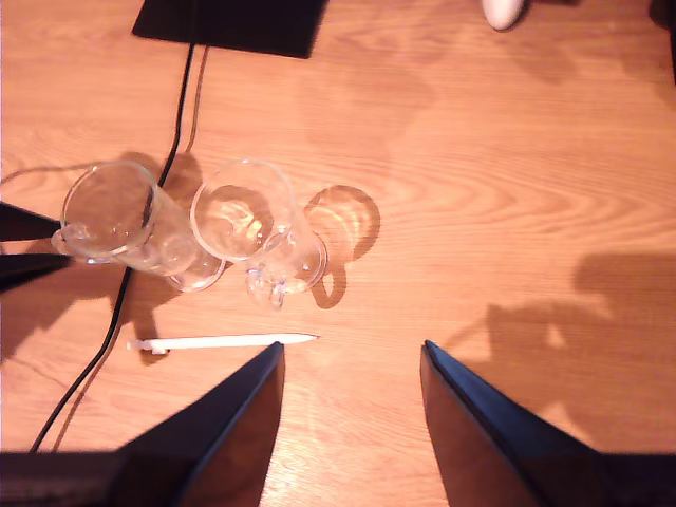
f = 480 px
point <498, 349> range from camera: 34 centimeters
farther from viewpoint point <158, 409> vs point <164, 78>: point <164, 78>
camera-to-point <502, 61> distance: 41 centimeters
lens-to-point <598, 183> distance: 37 centimeters
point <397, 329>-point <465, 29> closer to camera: point <397, 329>
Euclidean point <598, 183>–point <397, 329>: 19 centimeters
